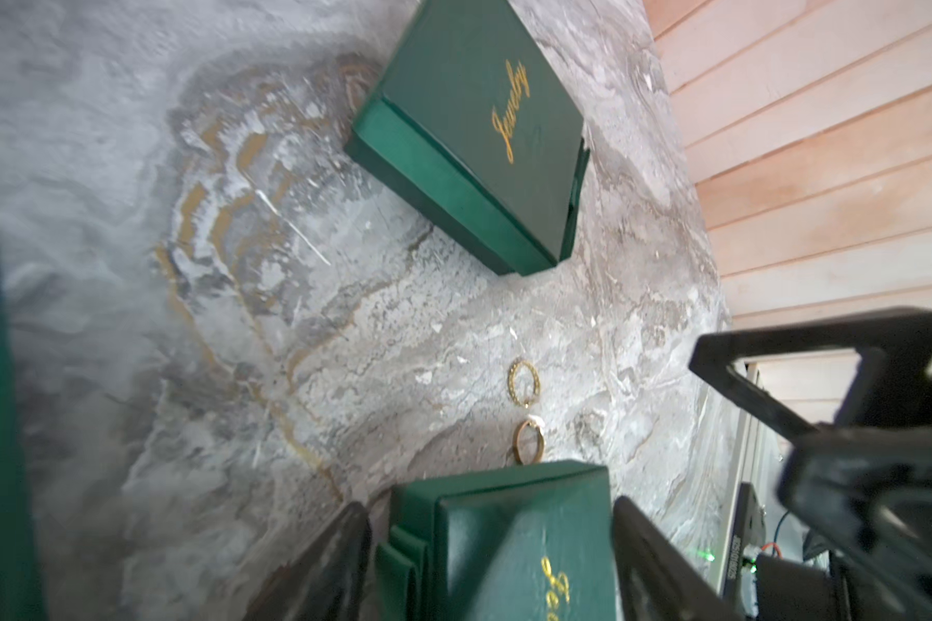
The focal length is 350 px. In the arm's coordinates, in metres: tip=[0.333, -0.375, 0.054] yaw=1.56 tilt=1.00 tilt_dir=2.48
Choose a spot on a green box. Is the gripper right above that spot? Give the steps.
Green box: at (502, 543)
Spot straight below the gripper: (489, 514)
Error right in the picture ≈ 0.003 m
Error up in the picture ≈ -0.008 m
Picture right, in the arm's axes = (cos(yaw), sin(yaw)) = (cos(1.56), sin(1.56)) = (0.011, 1.000)
Picture up, in the arm's axes = (-sin(yaw), cos(yaw)) = (-1.000, 0.011)
Move = error right · picture right + error up · picture up = 0.003 · (0.011, 1.000) + (-0.008) · (-1.000, 0.011) = (0.008, 0.003) m
New position = tip + move = (0.333, -0.375) + (0.008, 0.003) = (0.341, -0.372) m
Distance to move = √(0.008² + 0.003²) = 0.009 m
Lined up (within 0.02 m)? 0.009 < 0.02, so yes
